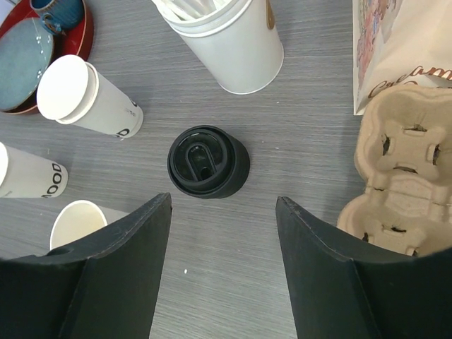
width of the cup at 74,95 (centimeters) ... 7.4
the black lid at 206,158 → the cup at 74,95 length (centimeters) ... 18.3
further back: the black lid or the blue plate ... blue plate
